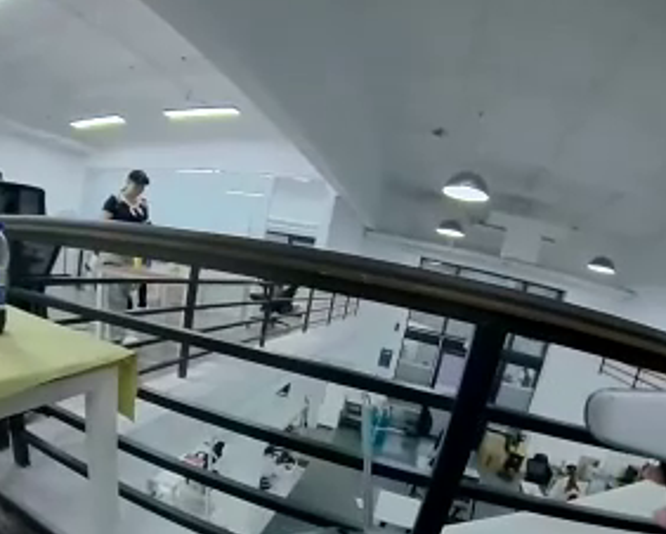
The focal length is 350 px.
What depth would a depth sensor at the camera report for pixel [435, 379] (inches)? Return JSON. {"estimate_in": 272.6}
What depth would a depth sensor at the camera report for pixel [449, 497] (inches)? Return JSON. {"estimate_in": 23.7}
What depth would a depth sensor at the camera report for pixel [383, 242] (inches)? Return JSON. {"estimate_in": 293.6}
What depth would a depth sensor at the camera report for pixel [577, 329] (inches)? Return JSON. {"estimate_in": 21.9}
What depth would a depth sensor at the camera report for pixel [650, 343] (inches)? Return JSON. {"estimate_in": 20.5}
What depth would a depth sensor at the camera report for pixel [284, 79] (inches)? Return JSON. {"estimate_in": 103.9}
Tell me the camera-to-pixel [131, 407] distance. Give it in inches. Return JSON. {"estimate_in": 26.4}
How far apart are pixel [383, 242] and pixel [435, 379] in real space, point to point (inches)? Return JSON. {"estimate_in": 120.0}
